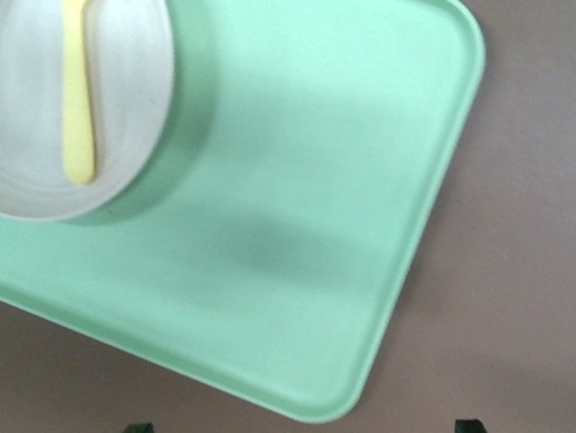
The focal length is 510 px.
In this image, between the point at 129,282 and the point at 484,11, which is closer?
the point at 484,11

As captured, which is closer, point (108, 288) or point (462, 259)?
point (462, 259)

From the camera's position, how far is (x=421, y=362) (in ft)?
0.995

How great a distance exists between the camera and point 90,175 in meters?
0.329

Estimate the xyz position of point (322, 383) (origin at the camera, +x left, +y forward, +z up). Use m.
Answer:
(-0.023, 0.321, -0.108)

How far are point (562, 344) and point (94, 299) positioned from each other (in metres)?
0.302

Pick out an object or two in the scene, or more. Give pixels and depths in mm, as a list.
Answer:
- plate (15, 124): 343 mm

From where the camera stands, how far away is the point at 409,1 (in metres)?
0.270

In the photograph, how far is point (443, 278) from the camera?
291 mm

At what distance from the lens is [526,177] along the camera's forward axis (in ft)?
0.886

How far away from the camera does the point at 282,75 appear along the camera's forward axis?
0.973 ft

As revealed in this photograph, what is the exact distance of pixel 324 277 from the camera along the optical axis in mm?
309

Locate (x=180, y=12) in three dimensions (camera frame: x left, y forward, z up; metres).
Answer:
(0.061, 0.307, 0.117)

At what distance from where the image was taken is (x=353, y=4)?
0.914 ft

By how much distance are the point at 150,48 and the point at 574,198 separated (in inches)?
9.97

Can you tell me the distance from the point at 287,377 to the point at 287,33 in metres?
0.210

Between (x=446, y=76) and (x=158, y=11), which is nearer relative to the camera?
(x=446, y=76)

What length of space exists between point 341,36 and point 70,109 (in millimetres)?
167
